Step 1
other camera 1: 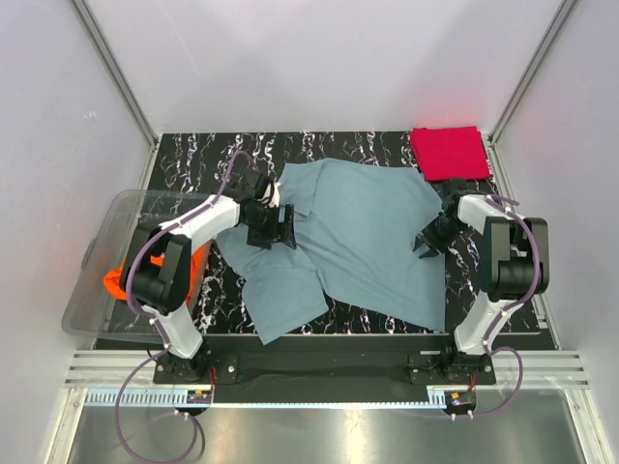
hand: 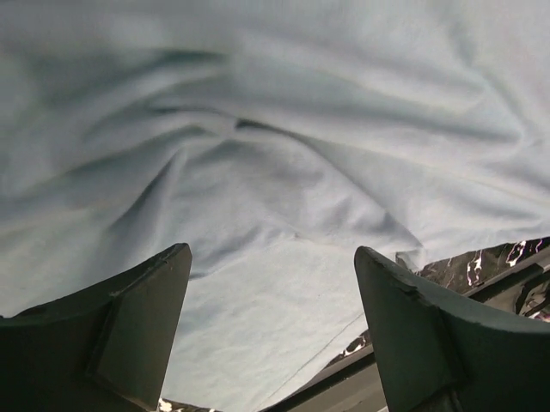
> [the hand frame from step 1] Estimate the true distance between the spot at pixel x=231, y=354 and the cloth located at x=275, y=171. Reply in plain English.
0.155 m or so.
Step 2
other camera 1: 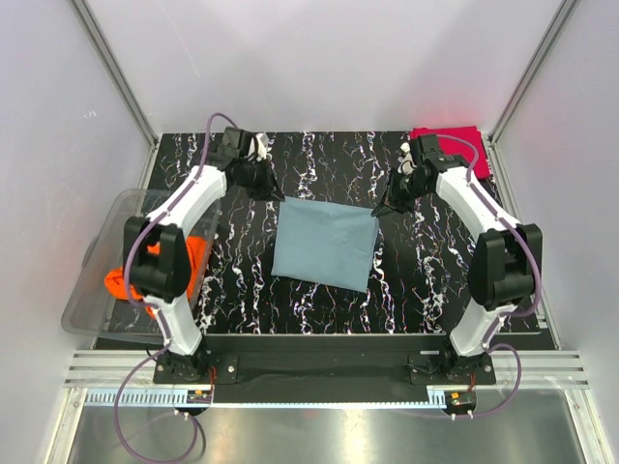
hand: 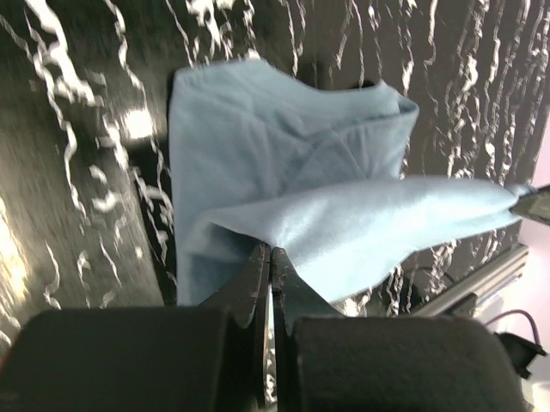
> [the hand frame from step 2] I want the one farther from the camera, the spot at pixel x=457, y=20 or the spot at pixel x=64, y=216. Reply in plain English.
The spot at pixel x=457, y=20 is further.
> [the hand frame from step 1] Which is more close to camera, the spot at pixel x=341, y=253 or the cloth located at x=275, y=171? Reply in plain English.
The cloth located at x=275, y=171 is in front.
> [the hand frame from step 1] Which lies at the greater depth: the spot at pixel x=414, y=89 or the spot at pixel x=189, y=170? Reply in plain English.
The more distant is the spot at pixel x=414, y=89.
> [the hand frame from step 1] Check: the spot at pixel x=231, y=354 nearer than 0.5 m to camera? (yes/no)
Yes
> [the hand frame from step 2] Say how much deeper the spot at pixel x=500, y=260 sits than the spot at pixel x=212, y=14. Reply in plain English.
That's about 0.444 m.
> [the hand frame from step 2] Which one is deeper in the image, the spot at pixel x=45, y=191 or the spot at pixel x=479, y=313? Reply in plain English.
That would be the spot at pixel x=479, y=313.
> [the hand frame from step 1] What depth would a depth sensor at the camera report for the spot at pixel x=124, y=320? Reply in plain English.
Around 0.086 m.
